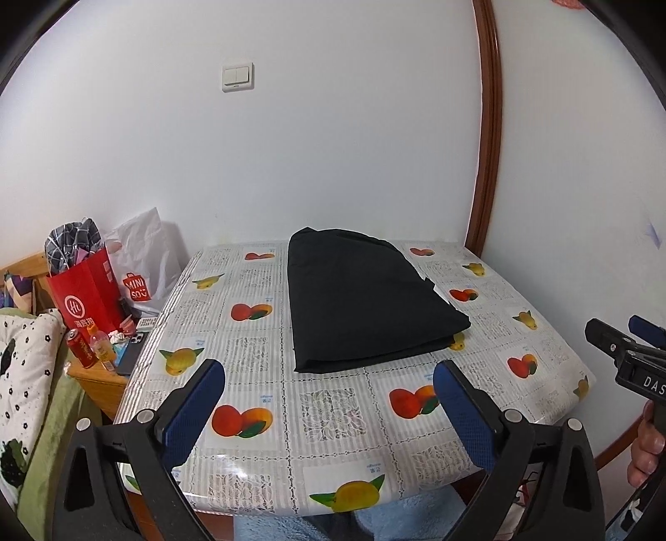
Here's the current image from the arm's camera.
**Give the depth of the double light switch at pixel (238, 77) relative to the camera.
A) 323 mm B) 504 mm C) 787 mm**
B

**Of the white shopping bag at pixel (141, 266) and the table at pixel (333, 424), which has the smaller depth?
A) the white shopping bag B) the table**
B

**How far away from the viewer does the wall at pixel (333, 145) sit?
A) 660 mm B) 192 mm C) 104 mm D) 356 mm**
A

